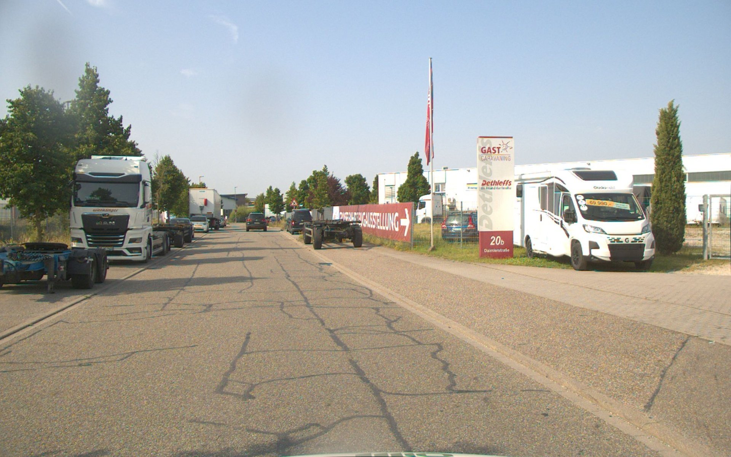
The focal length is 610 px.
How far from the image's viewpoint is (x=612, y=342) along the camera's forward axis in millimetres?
7523

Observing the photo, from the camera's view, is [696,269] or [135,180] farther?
[135,180]

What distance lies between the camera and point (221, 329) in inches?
350

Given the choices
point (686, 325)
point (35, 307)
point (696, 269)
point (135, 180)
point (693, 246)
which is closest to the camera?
point (686, 325)

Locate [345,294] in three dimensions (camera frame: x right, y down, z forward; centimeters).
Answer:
(-55, 143, 1321)

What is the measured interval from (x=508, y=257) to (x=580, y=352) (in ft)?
46.1

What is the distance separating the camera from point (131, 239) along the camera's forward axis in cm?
2181

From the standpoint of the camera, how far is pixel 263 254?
1065 inches

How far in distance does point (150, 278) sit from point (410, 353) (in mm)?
12474

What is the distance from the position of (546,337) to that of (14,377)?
20.1 feet

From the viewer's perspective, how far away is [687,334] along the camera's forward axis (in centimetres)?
774

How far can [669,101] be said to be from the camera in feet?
67.5

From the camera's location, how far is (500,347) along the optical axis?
7.65 m

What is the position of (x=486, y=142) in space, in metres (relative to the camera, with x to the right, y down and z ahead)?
(3.87, -2.65, 20.75)

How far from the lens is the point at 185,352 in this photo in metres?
7.33

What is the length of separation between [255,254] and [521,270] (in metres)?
14.0

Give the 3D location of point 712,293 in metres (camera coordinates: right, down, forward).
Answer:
(6.29, 1.20, 11.34)

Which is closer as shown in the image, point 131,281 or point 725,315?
point 725,315

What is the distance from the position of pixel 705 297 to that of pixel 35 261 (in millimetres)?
13578

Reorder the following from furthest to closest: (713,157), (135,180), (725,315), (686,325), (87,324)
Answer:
(713,157)
(135,180)
(87,324)
(725,315)
(686,325)

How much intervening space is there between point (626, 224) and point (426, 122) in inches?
457

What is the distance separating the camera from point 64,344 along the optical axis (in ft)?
27.3

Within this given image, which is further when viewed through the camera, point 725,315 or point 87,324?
point 87,324
